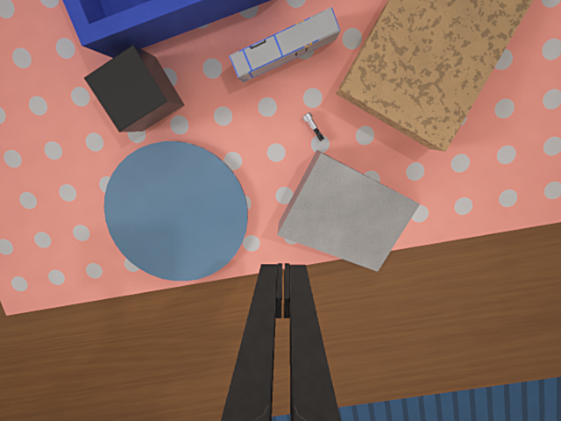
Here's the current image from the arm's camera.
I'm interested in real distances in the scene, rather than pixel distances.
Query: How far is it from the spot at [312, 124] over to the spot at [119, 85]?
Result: 11.1 cm.
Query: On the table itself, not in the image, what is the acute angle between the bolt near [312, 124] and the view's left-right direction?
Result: 56°.
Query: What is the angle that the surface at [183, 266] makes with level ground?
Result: 0°.
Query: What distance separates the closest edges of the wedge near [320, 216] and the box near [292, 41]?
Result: 5.6 cm.
